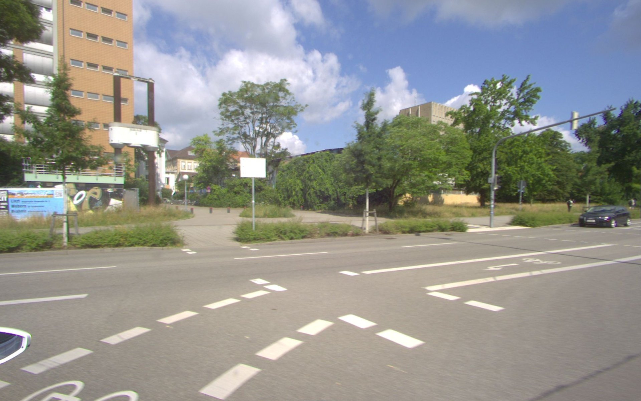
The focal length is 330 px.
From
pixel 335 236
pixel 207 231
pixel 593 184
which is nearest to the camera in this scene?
pixel 335 236

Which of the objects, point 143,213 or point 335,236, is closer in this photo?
point 335,236

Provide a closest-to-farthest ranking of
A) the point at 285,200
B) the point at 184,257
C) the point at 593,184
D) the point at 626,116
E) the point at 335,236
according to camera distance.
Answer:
the point at 184,257 < the point at 335,236 < the point at 593,184 < the point at 285,200 < the point at 626,116

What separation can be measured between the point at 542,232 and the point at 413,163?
8581mm

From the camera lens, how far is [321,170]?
33555 mm

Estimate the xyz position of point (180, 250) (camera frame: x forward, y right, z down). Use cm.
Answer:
(1129, -484, 144)

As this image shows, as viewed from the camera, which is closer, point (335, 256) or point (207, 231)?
point (335, 256)

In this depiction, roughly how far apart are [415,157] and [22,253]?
68.4ft

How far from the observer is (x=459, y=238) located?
49.5ft

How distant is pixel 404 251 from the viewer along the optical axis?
1107cm

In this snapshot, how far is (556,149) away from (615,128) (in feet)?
79.6

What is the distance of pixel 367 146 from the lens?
50.9 feet

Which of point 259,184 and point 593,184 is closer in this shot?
point 593,184

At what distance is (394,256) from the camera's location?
32.5ft

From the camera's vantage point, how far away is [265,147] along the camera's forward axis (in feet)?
153

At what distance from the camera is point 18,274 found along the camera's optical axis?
24.2ft

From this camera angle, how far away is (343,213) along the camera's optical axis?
3021 cm

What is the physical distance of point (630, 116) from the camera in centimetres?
5416

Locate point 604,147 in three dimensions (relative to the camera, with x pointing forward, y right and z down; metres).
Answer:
(57.58, 49.86, -10.02)

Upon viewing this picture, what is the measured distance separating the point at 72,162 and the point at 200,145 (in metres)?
40.5

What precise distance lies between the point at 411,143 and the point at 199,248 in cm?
1646

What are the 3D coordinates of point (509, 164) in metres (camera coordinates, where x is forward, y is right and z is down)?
(37.47, 21.59, -4.62)

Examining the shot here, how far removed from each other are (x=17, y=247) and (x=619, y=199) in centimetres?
7015
